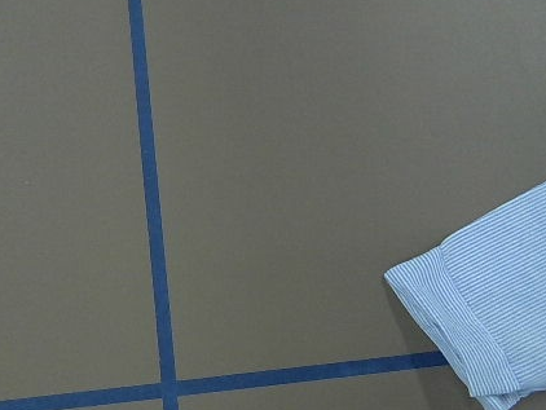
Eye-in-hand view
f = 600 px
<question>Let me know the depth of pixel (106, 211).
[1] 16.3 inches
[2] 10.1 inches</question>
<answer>1</answer>
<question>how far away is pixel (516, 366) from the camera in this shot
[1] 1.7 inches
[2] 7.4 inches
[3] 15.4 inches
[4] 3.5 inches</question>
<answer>3</answer>
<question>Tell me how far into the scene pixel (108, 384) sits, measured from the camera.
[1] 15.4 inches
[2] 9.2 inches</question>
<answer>1</answer>
